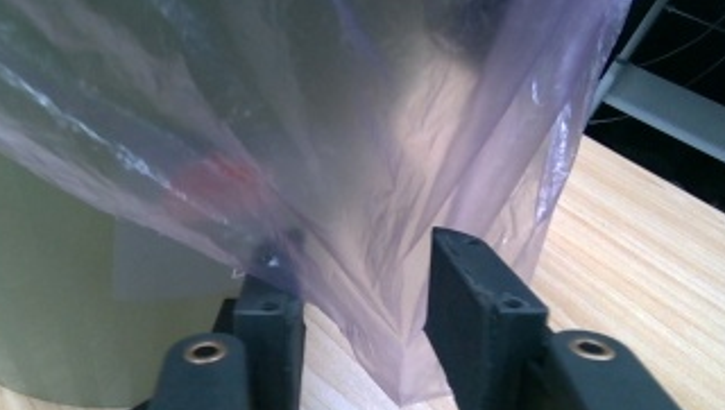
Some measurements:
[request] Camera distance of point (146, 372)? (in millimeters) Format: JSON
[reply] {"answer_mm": 158}
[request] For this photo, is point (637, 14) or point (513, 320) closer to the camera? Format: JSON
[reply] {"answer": "point (513, 320)"}
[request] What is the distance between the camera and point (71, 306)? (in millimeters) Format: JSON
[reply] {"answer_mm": 129}
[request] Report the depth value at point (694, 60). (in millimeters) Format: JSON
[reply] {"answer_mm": 1728}
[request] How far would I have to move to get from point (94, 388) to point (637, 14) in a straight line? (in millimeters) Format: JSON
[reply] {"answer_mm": 1967}
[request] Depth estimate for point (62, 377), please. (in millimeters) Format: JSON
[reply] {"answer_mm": 149}
